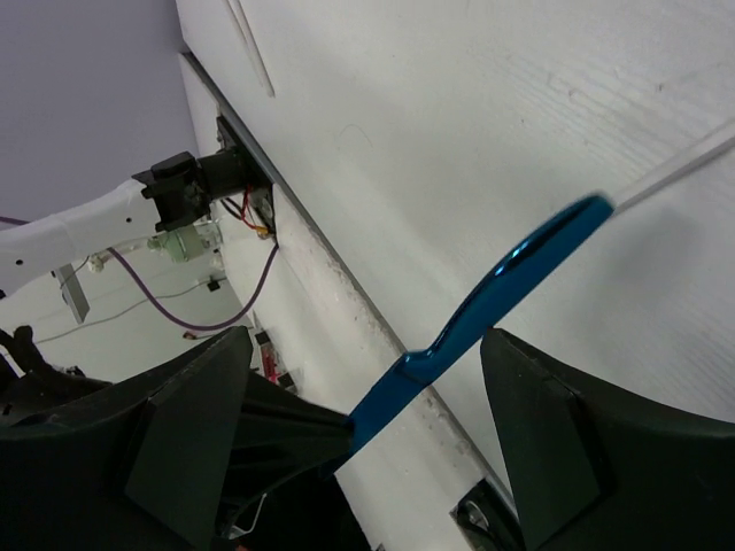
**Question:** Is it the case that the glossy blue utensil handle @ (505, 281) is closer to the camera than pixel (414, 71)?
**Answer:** Yes.

